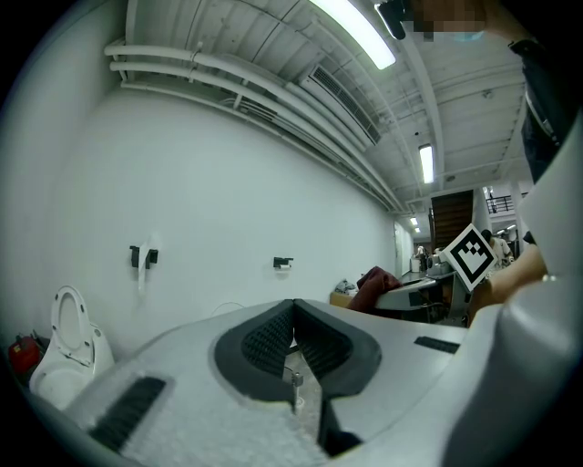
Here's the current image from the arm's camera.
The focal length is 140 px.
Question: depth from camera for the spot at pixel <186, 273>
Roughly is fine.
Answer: 85 cm.

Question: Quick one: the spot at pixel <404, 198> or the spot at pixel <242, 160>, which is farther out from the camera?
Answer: My answer is the spot at pixel <404, 198>.

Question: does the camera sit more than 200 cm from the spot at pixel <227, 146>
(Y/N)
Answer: N

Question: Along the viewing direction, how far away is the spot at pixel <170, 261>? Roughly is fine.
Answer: 79 cm.

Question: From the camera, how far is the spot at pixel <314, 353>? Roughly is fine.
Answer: It's 8 cm away.

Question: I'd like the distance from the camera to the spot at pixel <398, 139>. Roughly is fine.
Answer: Maybe 155 cm.

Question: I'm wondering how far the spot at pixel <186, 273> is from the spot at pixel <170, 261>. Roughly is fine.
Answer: They're about 14 cm apart.

